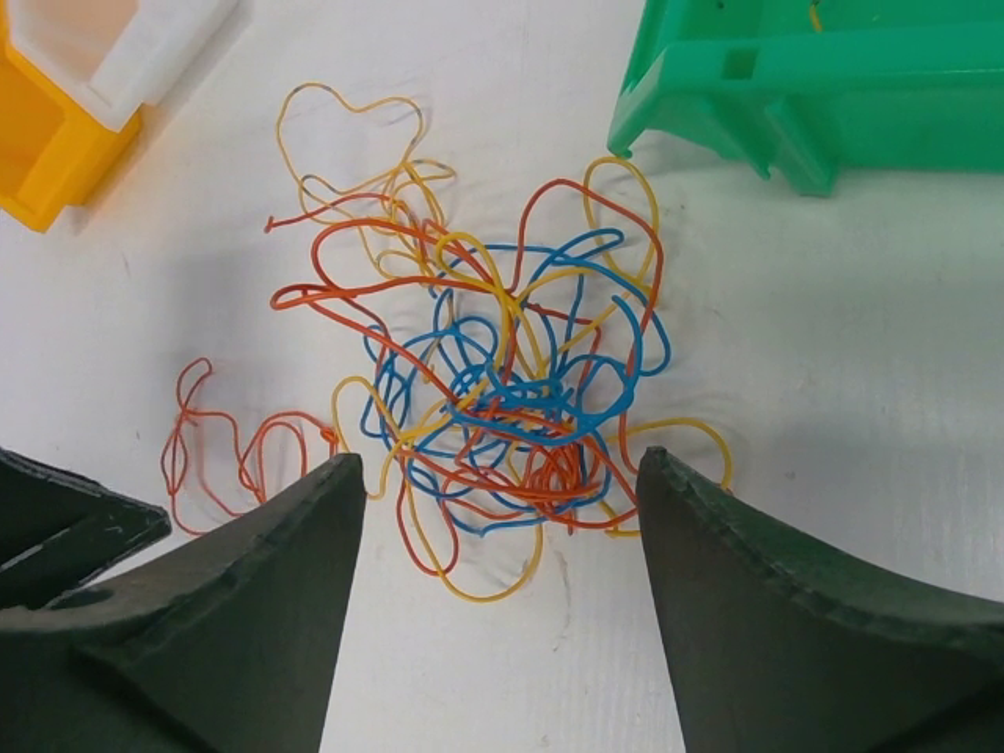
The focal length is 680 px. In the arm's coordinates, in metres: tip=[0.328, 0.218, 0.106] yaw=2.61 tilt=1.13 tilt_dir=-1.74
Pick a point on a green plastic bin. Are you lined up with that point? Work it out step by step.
Green plastic bin: pixel (932, 85)
Where the gripper would land, going straight down: (671, 463)
Offset right in the picture ≈ 0.084 m
Offset up in the picture ≈ 0.066 m
Picture right, in the arm's axes = (cos(yaw), sin(yaw)) = (cos(2.61), sin(2.61)) = (-0.862, 0.507)
Picture up, in the arm's axes = (-sin(yaw), cos(yaw)) = (-0.507, -0.862)
Move = offset right × picture right + offset up × picture up = 0.084 × (-0.862, 0.507) + 0.066 × (-0.507, -0.862) = (-0.106, -0.014) m
Target = tip + move = (0.328, 0.218) + (-0.106, -0.014) = (0.222, 0.204) m
Length of the move = √((-0.106)² + (-0.014)²) = 0.107 m
Lined up (within 0.02 m)? 0.107 ≥ 0.02, so no
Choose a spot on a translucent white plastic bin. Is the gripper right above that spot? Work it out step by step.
Translucent white plastic bin: pixel (115, 47)
Where the gripper would land, going straight down: (671, 463)
Offset right in the picture ≈ -0.312 m
Offset up in the picture ≈ 0.245 m
Picture right, in the arm's axes = (cos(yaw), sin(yaw)) = (cos(2.61), sin(2.61)) = (-0.862, 0.507)
Picture up, in the arm's axes = (-sin(yaw), cos(yaw)) = (-0.507, -0.862)
Move = offset right × picture right + offset up × picture up = -0.312 × (-0.862, 0.507) + 0.245 × (-0.507, -0.862) = (0.145, -0.369) m
Target = tip + move = (0.328, 0.218) + (0.145, -0.369) = (0.473, -0.151) m
Length of the move = √(0.145² + (-0.369)²) = 0.396 m
Lined up (within 0.02 m)? 0.396 ≥ 0.02, so no
